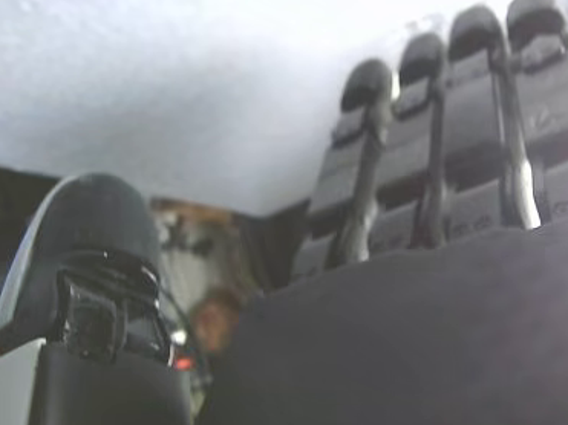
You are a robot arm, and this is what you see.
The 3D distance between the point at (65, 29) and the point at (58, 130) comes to 5 inches.
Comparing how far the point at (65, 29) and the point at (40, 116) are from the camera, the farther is the point at (40, 116).
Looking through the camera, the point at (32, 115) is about 15 inches away.
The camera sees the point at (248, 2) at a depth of 13 inches.
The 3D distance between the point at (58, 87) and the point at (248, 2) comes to 5 inches.
